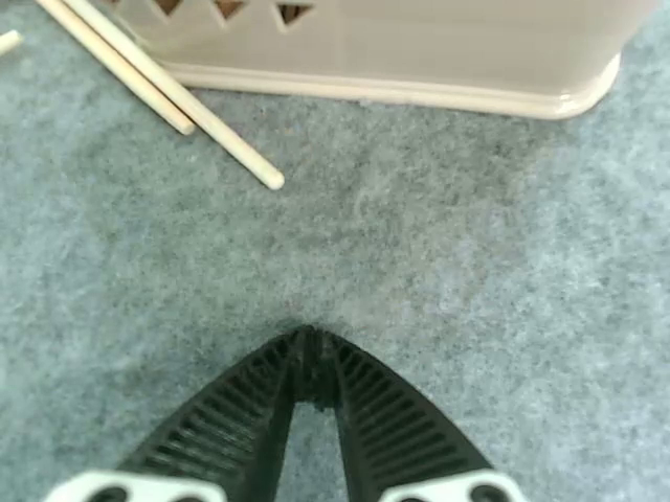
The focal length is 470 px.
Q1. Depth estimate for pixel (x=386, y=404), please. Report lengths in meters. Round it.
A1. 0.10

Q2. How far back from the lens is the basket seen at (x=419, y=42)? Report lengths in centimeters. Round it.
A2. 13

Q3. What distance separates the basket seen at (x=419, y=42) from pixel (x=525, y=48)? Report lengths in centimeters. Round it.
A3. 3

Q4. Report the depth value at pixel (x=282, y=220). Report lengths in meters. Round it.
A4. 0.15

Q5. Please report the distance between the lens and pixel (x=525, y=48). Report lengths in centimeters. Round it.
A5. 13

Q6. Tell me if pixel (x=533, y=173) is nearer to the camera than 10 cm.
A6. no

